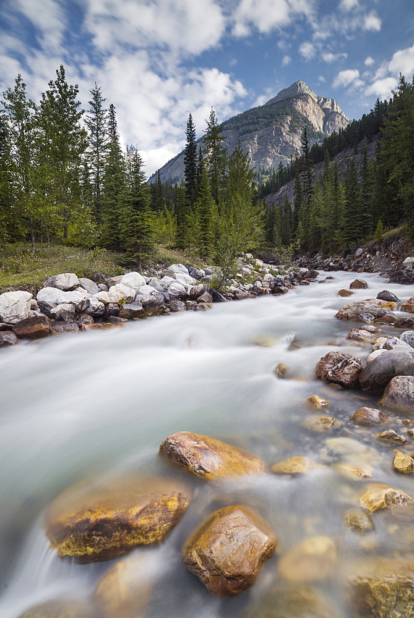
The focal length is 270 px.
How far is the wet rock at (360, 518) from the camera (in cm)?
275.8
